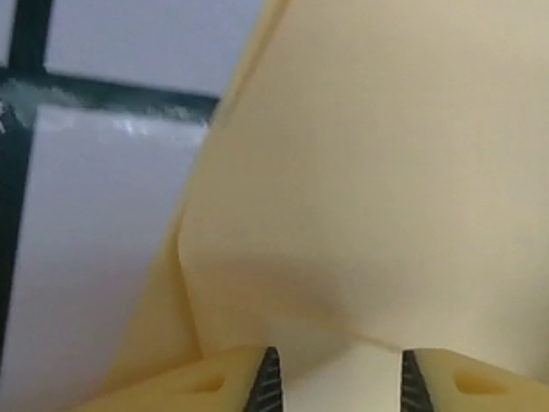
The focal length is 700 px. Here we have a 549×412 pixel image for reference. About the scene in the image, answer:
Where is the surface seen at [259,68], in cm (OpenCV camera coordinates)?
(-0.2, -1.8, 9.1)

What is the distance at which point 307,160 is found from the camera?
9.8 centimetres

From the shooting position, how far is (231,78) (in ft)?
0.29

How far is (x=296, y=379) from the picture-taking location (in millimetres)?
105

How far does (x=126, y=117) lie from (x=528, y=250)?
7.7cm

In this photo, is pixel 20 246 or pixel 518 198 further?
pixel 518 198

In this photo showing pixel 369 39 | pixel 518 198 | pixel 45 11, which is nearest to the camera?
pixel 45 11

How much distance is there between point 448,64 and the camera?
4.19 inches

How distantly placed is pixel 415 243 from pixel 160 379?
4.6 cm

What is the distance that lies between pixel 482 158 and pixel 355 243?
28 mm

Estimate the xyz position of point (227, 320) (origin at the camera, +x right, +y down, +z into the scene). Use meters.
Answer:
(-0.006, 0.015, 0.097)

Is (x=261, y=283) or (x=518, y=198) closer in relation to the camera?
(x=261, y=283)

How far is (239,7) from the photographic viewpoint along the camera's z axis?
0.09 meters

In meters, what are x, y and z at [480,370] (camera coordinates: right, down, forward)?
(0.024, 0.019, 0.083)

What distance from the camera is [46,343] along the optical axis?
0.281ft

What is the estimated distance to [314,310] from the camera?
104mm

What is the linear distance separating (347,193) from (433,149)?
0.056ft

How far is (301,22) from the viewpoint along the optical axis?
0.303ft

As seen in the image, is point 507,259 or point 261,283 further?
point 507,259

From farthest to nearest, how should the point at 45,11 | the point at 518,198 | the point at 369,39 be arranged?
the point at 518,198 → the point at 369,39 → the point at 45,11

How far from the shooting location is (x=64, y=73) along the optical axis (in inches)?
3.13

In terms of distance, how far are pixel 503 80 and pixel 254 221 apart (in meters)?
0.05
